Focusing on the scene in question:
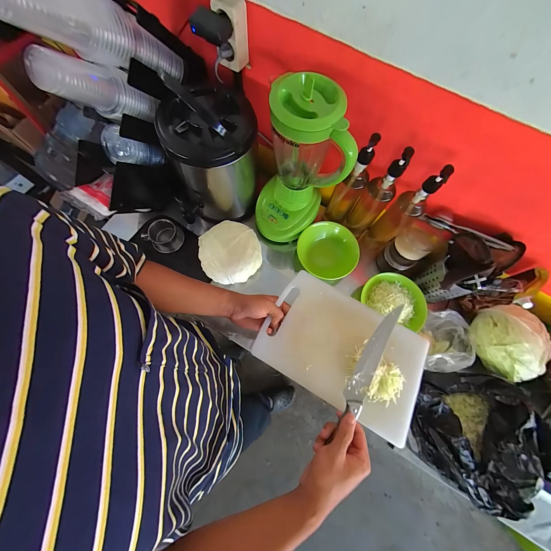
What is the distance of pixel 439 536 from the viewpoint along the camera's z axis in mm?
1121

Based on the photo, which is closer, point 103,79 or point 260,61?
point 103,79

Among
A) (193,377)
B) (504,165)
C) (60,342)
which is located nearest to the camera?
(60,342)

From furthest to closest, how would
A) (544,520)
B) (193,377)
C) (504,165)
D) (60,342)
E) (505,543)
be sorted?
(505,543)
(544,520)
(504,165)
(193,377)
(60,342)

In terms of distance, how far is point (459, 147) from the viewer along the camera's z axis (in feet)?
1.463

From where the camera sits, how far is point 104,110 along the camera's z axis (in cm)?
47.2

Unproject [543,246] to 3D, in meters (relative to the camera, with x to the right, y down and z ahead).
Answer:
(0.572, -0.063, 0.511)

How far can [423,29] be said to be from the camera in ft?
1.243

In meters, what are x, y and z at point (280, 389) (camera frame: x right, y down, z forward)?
(0.029, 0.612, 1.291)

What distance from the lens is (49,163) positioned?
0.673 m

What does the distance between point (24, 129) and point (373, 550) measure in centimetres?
214.2

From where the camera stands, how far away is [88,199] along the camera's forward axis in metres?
0.560

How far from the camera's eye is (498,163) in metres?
0.445

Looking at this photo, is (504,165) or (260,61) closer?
(504,165)

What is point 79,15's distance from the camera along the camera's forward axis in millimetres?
366

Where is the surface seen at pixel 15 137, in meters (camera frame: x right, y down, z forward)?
(-0.860, -0.456, 0.793)

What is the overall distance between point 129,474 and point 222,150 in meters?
0.523

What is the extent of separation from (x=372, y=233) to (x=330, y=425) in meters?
0.529

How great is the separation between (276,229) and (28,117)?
0.852m

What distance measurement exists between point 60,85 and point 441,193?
758 mm

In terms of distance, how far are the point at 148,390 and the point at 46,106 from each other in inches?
41.76

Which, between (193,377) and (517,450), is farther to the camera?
(517,450)

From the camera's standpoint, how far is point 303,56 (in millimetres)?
518
